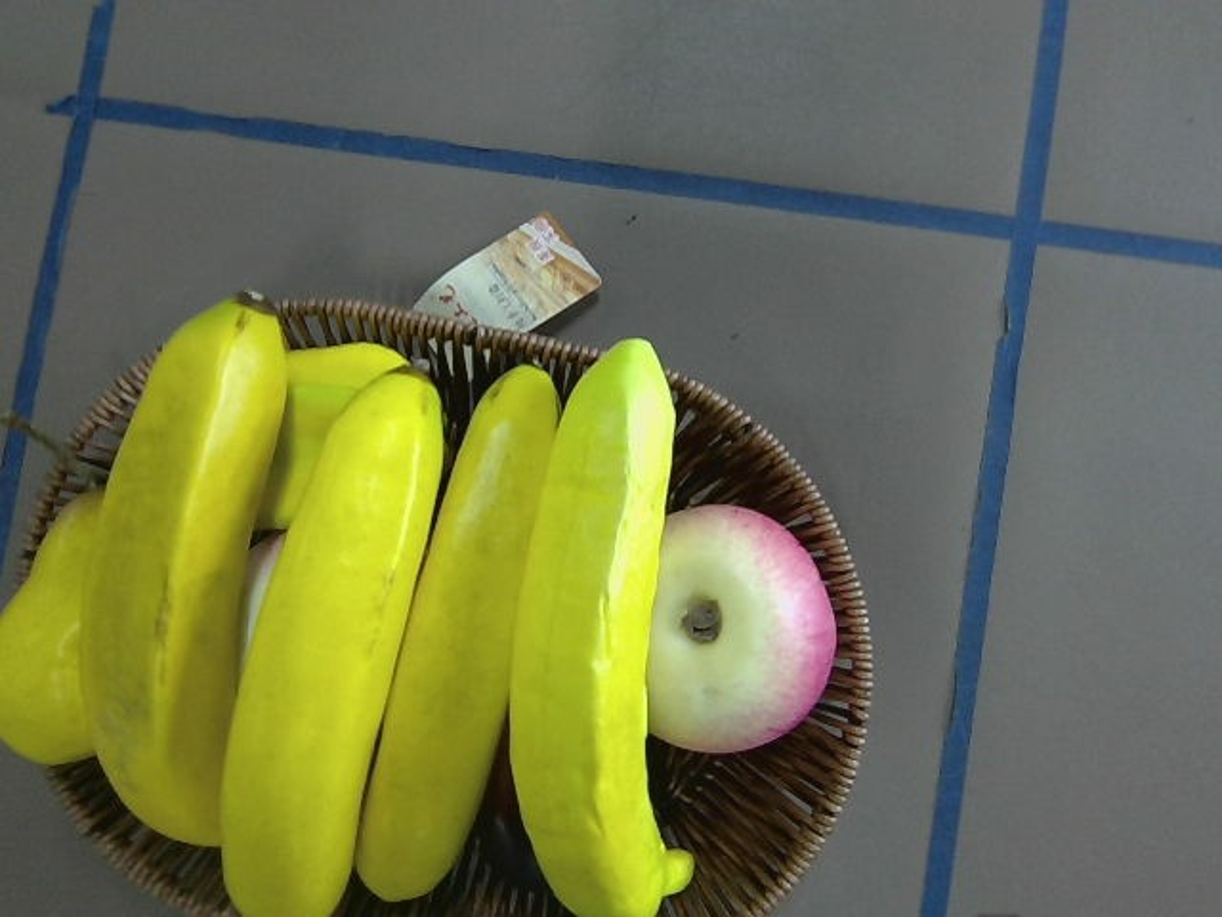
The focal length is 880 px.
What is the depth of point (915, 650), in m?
0.350
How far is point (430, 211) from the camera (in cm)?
36.9
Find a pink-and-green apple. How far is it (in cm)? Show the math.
Location: (745, 621)
Endpoints: (732, 752), (756, 510)
Span in pixels = sqrt((756 - 732)^2 + (752 - 510)^2) = 243 px
Physical span: about 7.7 cm
Distance = focal length * physical span / span in pixels = 880 * 7.7 / 243 = 27.9 cm
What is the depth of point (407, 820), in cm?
26.0
